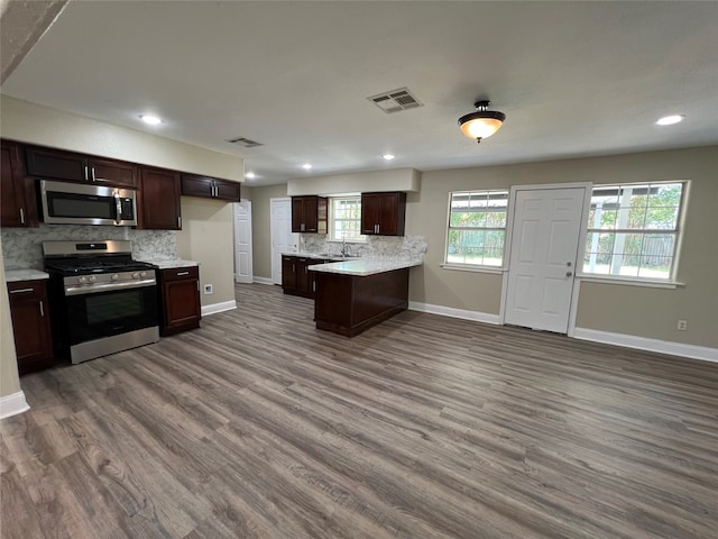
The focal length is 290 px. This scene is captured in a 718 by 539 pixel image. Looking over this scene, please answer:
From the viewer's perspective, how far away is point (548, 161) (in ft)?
14.0

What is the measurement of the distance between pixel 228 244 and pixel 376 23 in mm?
4186

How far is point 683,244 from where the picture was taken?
141 inches

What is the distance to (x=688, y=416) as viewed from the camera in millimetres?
2424

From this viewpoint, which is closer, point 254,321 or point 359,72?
point 359,72

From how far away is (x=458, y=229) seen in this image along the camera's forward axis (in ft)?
16.8

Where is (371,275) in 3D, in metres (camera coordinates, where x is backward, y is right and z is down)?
(-4.28, 0.19, 0.09)

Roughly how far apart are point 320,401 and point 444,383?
1224mm

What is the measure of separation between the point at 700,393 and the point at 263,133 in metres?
5.20

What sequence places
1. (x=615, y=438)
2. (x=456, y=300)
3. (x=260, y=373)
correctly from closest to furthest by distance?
(x=615, y=438)
(x=260, y=373)
(x=456, y=300)

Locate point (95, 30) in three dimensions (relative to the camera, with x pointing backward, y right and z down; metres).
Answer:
(-1.68, -1.52, -1.38)

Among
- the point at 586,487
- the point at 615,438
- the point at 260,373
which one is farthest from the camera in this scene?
the point at 260,373

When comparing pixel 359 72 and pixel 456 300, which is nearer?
pixel 359 72

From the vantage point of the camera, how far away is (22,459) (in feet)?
5.83

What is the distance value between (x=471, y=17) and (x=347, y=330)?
337 centimetres

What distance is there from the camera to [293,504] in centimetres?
155

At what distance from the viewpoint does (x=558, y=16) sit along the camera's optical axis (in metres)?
1.47

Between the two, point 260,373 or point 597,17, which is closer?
point 597,17

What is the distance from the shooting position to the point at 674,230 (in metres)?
3.67

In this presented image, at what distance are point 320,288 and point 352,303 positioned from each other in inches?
23.3

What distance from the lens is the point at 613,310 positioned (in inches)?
158

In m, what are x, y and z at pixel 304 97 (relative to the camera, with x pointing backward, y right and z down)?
(-2.42, -0.45, -1.43)

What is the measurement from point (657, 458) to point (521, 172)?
375 cm
